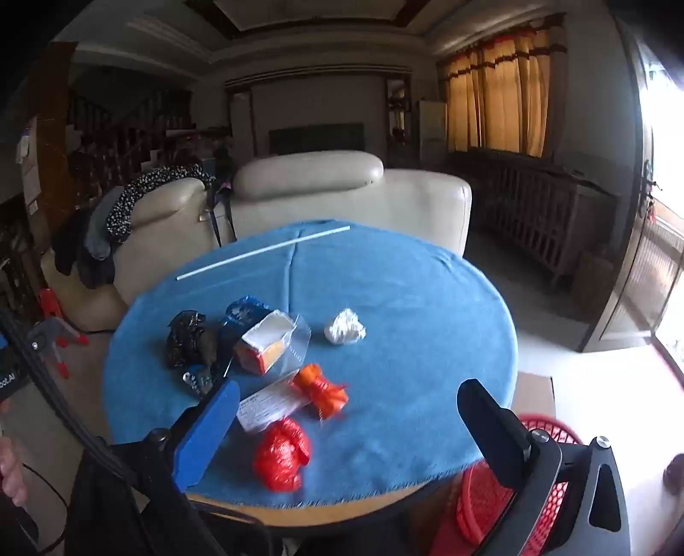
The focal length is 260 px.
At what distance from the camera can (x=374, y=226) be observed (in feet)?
3.008

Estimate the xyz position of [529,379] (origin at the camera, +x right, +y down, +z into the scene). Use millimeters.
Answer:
(436, 187, 497)

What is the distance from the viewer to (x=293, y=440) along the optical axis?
23.8cm

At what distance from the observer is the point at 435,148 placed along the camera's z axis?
3.863 metres

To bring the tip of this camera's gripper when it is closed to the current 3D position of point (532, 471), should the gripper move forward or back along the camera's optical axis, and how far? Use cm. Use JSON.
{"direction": "back", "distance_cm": 8.2}

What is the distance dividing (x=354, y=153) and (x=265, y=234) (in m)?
0.427

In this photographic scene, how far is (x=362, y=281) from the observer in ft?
1.865

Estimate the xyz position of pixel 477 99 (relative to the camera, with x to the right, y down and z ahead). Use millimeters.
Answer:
(1828, -2824, 2513)

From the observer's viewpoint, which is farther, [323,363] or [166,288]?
[166,288]

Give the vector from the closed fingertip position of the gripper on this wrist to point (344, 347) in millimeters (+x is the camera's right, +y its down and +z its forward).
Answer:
(-4, 35, 275)

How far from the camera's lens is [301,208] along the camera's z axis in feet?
2.886

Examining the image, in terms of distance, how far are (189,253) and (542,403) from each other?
1253mm

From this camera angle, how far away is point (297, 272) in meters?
0.618

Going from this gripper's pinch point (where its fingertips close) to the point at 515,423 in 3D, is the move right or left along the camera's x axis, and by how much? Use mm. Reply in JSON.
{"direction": "right", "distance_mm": 55}

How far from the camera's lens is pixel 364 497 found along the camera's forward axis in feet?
0.701

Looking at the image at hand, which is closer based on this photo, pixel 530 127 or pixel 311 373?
pixel 311 373

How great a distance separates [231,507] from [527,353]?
142.8 cm

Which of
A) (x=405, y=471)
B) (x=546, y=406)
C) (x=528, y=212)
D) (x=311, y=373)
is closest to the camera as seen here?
(x=405, y=471)

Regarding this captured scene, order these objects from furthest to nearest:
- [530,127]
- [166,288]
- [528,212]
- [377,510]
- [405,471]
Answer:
[530,127]
[528,212]
[166,288]
[405,471]
[377,510]

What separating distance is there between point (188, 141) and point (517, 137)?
4.008m

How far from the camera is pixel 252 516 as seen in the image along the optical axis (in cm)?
18.9

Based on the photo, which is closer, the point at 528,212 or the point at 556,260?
the point at 556,260

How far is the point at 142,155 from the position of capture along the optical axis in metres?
2.277

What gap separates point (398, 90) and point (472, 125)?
1676 millimetres

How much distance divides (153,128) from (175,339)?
4121mm

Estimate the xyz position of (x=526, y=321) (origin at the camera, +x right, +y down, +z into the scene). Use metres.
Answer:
(1.103, 0.124, 1.333)

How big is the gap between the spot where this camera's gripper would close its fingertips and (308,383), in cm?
18.5
